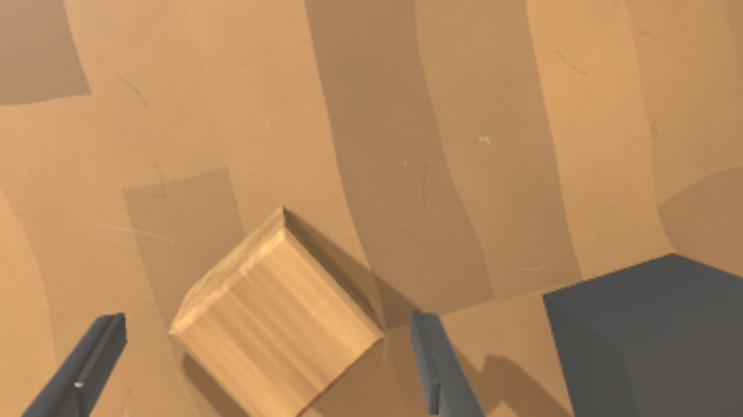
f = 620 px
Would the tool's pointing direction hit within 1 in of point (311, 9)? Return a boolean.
false
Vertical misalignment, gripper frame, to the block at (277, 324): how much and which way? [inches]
up: 0.3 in
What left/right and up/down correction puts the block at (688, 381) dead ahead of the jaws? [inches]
right: 3.1 in; down: 0.1 in
